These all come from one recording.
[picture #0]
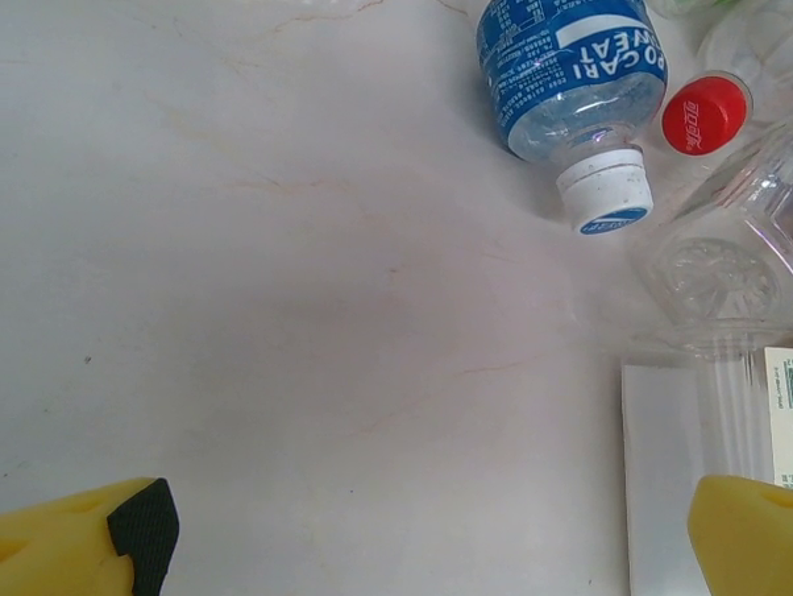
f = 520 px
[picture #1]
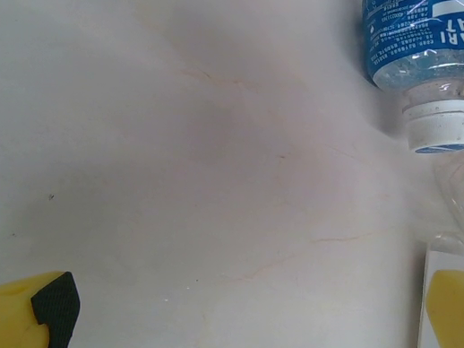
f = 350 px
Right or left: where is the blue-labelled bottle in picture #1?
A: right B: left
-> A
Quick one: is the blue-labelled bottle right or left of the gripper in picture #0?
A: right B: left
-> A
